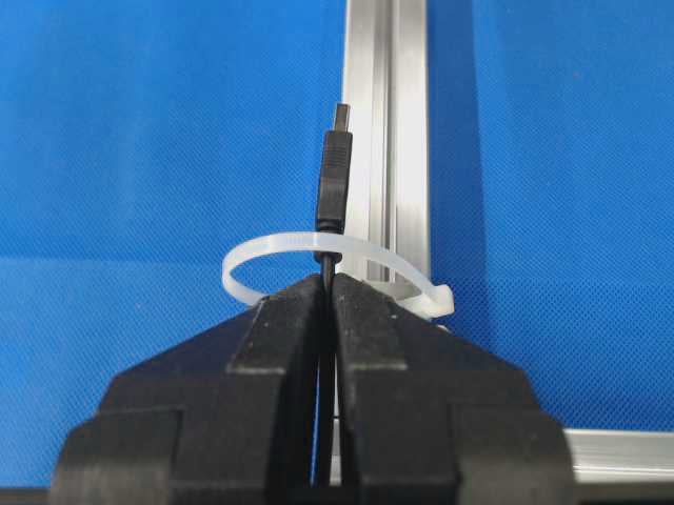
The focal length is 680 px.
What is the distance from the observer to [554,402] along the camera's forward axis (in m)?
0.218

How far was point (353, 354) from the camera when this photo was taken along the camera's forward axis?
0.090 metres

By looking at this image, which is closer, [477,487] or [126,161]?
[477,487]

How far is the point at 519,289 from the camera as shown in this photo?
0.772 feet

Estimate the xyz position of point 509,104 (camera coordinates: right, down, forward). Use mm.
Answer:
(69, -62, 269)

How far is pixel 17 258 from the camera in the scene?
0.818ft

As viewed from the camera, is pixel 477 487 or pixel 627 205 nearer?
pixel 477 487

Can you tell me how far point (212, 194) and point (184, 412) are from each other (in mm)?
191

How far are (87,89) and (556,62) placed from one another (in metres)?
0.192

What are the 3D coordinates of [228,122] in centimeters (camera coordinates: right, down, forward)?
(-4.1, -5.5, 27.1)

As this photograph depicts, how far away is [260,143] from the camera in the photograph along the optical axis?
0.266 meters

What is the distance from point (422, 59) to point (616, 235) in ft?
0.307

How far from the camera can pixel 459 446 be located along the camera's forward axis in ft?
0.223

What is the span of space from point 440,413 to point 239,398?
22 mm

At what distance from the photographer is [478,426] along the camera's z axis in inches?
2.77

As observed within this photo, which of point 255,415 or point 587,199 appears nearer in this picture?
point 255,415

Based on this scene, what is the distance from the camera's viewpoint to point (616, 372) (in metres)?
0.221

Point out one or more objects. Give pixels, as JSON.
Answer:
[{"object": "thin black wire", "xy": [329, 266]}]
